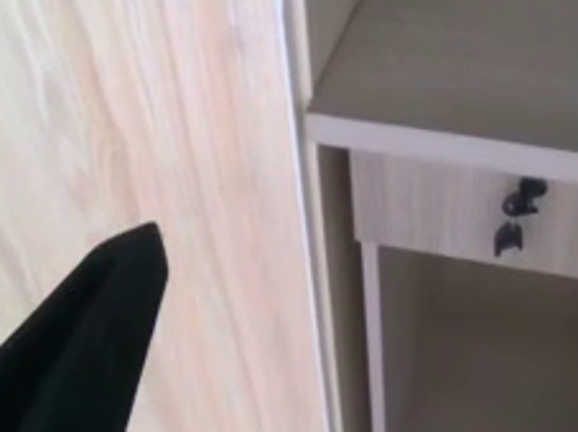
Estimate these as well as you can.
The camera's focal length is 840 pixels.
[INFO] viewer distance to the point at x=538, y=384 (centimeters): 99
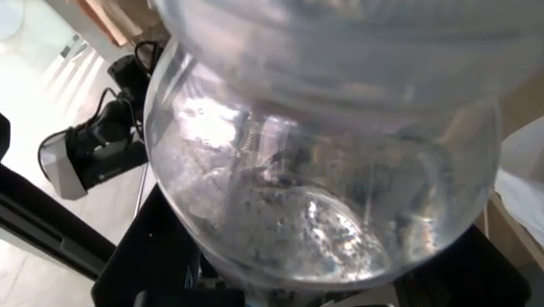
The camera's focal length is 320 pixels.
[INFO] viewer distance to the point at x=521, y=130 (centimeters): 50
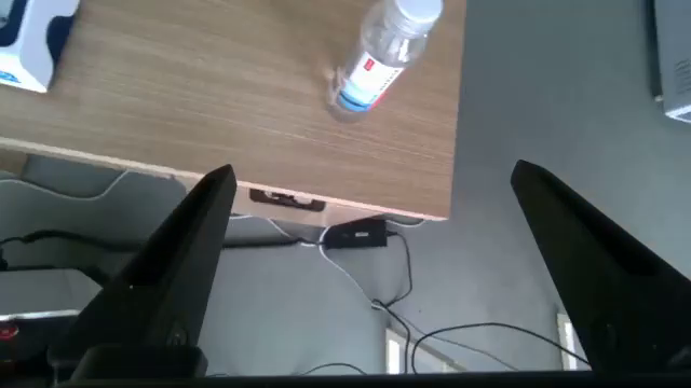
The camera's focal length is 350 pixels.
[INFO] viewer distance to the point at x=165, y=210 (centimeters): 91
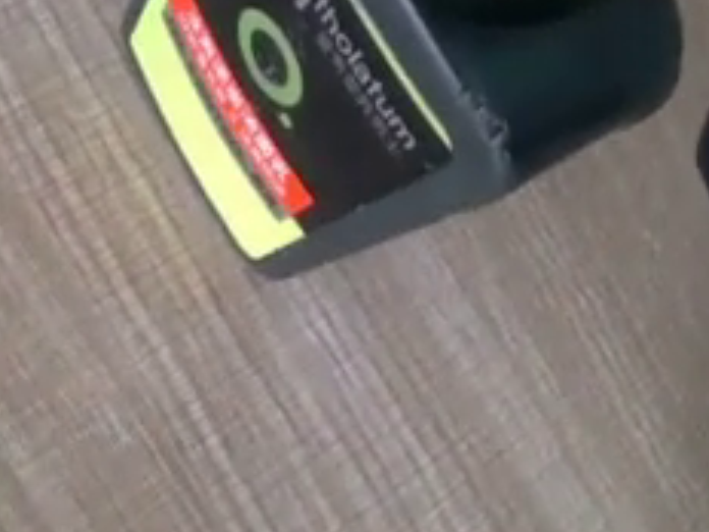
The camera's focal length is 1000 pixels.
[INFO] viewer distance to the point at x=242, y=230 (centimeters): 20
